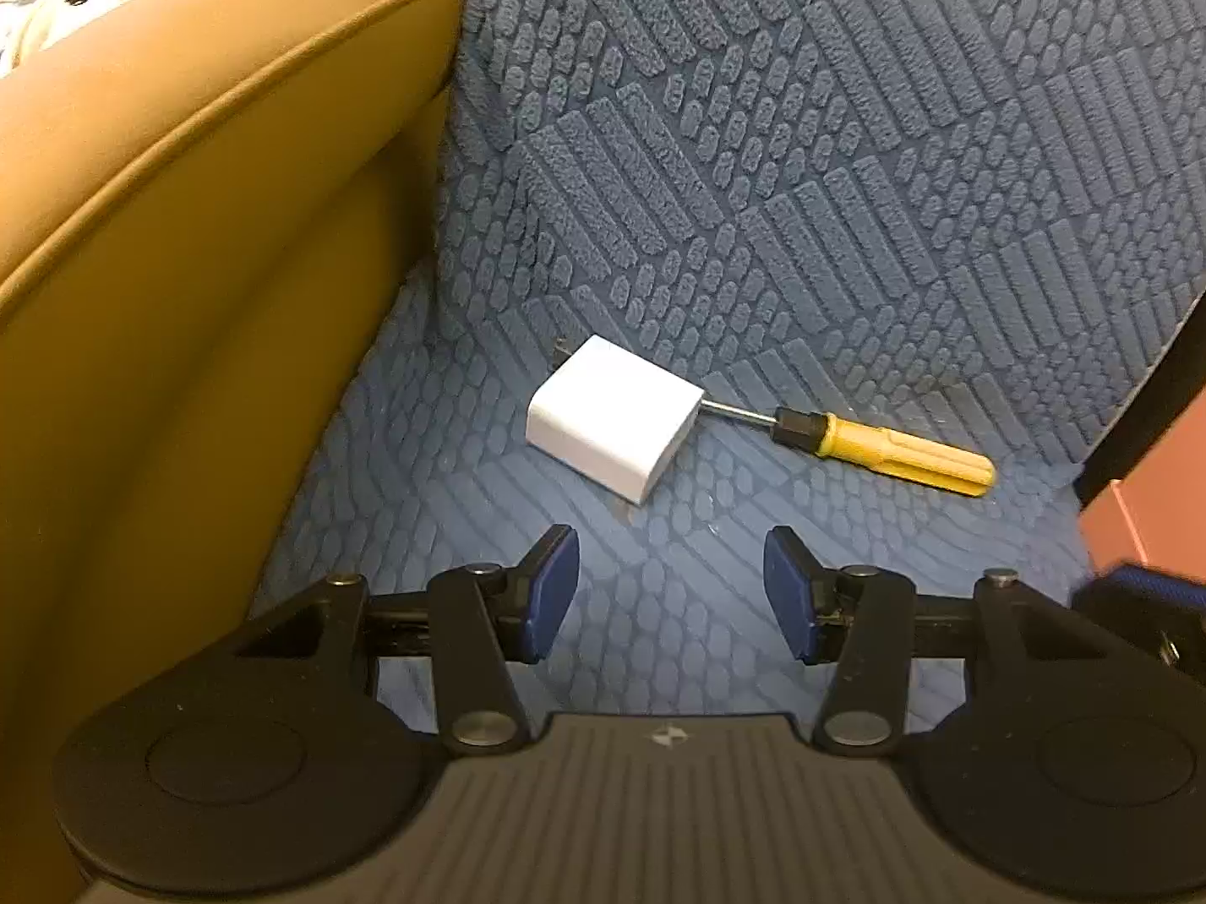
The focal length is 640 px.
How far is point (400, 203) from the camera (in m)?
0.241
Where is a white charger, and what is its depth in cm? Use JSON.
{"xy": [611, 414], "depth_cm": 24.5}
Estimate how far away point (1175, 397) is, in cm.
26.4
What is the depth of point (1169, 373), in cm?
27.3
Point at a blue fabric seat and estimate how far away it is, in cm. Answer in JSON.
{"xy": [916, 147], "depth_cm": 22.6}
